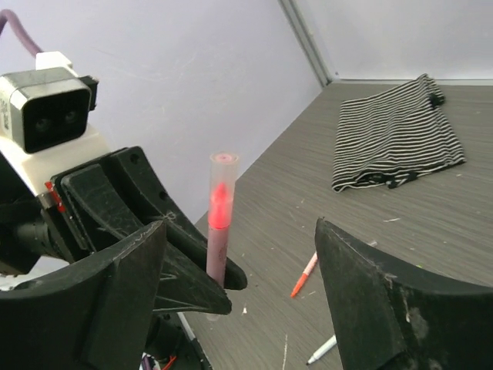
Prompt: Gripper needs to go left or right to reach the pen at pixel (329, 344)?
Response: Right

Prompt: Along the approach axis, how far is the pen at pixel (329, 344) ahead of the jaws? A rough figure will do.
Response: 17 millimeters

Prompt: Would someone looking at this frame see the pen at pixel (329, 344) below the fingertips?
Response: Yes

